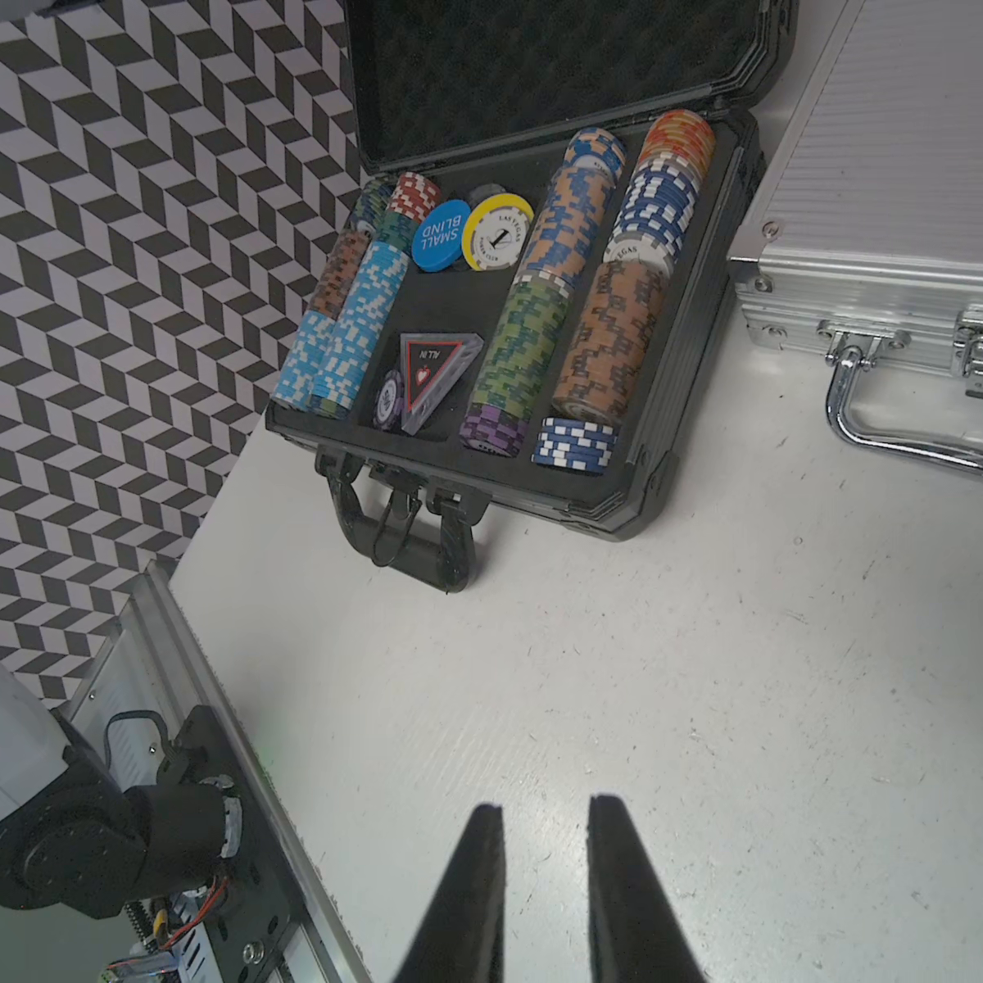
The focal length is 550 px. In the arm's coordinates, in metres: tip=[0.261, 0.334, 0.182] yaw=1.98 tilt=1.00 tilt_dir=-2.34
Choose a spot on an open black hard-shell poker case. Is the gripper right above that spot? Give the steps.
Open black hard-shell poker case: pixel (570, 505)
Going straight down, the gripper lands at: (712, 794)
Error right in the picture ≈ -0.034 m
Error up in the picture ≈ 0.110 m
Picture right, in the arm's axes = (cos(yaw), sin(yaw)) = (cos(1.98), sin(1.98)) = (-0.398, 0.917)
Picture up, in the arm's axes = (-sin(yaw), cos(yaw)) = (-0.917, -0.398)
Move = error right × picture right + error up × picture up = -0.034 × (-0.398, 0.917) + 0.110 × (-0.917, -0.398) = (-0.087, -0.075) m
Goal = tip + move = (0.261, 0.334) + (-0.087, -0.075) = (0.174, 0.259) m
Length of the move = √((-0.087)² + (-0.075)²) = 0.115 m
Lined up (within 0.02 m)? 0.115 ≥ 0.02, so no
